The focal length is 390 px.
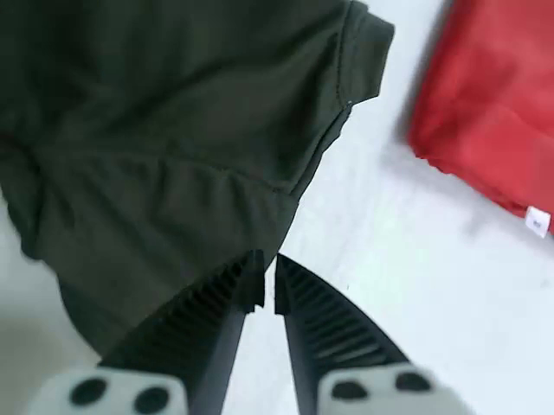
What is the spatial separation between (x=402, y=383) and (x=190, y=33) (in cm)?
19.7

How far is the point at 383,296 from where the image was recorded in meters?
0.241

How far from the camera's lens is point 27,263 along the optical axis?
197 millimetres

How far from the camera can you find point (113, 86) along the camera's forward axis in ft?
0.659

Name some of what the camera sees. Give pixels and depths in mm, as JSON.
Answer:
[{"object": "red shirt", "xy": [494, 103], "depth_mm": 220}, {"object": "cloth", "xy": [156, 130], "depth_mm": 207}]

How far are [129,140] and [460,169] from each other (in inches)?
7.06

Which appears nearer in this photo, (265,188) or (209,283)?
(209,283)

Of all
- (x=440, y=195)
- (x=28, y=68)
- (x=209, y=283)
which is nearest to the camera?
(x=209, y=283)

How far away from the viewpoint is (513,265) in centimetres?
26.0

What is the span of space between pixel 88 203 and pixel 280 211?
101mm

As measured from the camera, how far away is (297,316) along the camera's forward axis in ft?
0.327

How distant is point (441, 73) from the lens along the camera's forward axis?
22.5cm

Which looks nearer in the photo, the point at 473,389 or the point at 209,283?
the point at 209,283

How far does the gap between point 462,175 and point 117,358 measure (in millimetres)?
205

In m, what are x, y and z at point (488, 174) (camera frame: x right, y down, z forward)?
(0.114, -0.019, 0.221)

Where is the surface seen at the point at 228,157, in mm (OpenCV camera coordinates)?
(-31, -28, 216)

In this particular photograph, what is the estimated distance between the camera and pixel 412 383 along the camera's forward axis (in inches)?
2.90

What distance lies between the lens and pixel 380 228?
23.8cm
